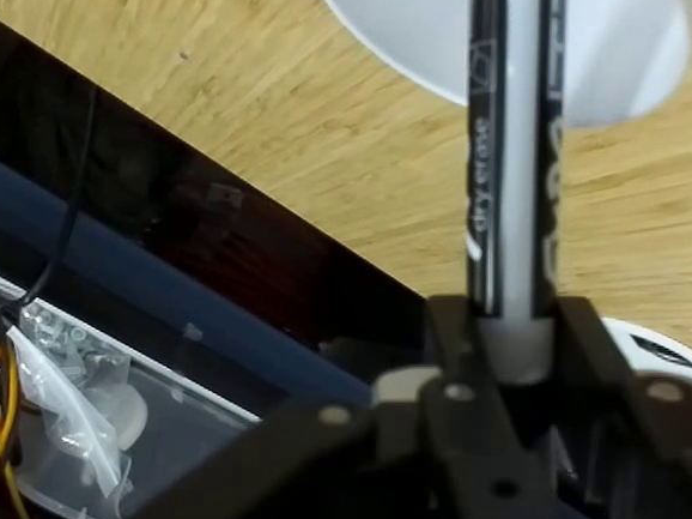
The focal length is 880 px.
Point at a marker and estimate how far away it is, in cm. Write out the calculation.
Location: (517, 127)
Edges: (470, 120), (562, 120)
Size in pixels = 562 − 470 = 92 px
Real size ≈ 1.6 cm
Distance from the camera = focal length × real size / size in pixels = 880 × 1.6 / 92 = 15.3 cm
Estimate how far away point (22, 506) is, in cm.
73.8
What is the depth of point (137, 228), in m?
1.173
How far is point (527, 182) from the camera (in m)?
0.152
